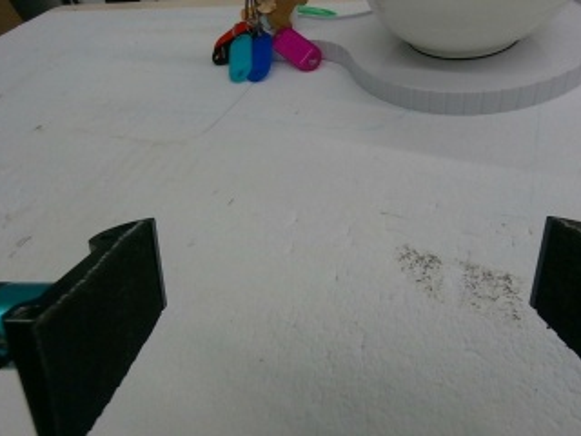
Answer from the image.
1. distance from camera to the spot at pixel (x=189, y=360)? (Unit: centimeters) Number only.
16.3
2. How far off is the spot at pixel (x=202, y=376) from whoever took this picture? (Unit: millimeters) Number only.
157
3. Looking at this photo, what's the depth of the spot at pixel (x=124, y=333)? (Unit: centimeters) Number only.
7.9
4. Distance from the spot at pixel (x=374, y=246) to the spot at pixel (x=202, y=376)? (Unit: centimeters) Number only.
9.3
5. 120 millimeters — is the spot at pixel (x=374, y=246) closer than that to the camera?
Nope
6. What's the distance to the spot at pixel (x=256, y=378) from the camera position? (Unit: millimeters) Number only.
152
